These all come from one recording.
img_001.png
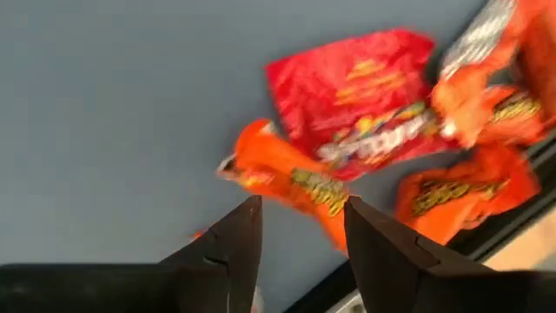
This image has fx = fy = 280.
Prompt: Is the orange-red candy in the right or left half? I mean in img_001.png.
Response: Right.

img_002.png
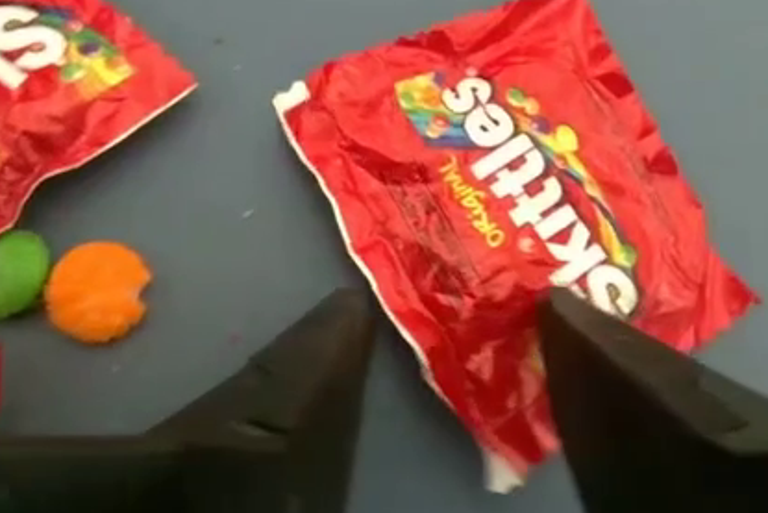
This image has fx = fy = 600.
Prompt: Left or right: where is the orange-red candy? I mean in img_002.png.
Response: Left.

